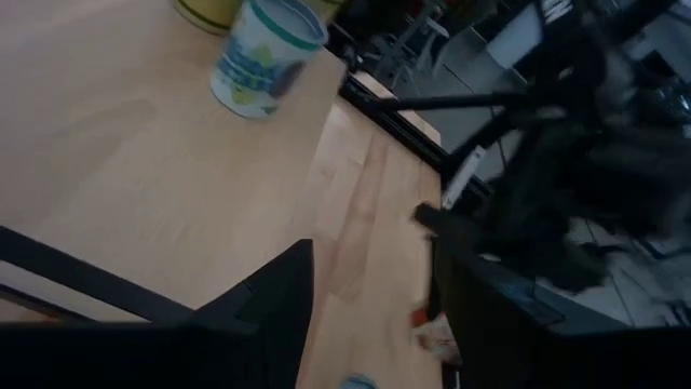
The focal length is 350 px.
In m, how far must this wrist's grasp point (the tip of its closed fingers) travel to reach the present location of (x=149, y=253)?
0.131

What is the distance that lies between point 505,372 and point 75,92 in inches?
10.13

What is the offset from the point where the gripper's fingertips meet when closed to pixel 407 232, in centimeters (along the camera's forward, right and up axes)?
(47.9, 9.0, -4.0)

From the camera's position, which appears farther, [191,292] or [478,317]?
[191,292]

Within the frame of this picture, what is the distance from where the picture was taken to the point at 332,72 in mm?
425

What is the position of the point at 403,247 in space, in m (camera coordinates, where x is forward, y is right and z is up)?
(0.557, 0.088, -0.080)

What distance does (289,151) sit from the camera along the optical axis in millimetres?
292

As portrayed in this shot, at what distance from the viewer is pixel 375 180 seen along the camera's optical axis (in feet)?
2.025

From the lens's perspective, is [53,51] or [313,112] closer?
[53,51]

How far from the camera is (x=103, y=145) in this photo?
0.197 metres

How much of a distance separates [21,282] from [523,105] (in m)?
0.729

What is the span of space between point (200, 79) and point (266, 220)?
0.135 m

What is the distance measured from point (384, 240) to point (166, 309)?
0.401 metres

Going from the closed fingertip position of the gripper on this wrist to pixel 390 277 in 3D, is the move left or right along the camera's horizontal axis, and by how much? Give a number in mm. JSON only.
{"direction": "right", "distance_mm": 51}

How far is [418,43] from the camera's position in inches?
108.21

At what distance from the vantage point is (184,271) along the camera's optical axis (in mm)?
183

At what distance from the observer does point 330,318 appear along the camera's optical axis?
40.1 centimetres

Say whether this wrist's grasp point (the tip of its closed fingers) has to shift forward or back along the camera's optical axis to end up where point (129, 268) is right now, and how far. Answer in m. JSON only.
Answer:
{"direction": "forward", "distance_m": 0.059}

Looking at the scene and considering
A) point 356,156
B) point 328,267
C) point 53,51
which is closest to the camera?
point 53,51

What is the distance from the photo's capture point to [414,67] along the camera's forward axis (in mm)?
2914

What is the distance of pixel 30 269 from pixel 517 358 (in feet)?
0.606

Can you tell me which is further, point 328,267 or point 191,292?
point 328,267

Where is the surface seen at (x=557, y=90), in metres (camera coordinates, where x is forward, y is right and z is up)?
(0.286, 0.173, 0.089)

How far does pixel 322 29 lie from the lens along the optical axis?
0.894 ft

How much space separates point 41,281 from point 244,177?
125 millimetres

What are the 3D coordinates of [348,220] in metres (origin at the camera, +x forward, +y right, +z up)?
(0.515, 0.001, -0.034)

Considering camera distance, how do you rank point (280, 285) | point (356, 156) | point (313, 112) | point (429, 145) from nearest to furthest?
point (280, 285), point (313, 112), point (356, 156), point (429, 145)
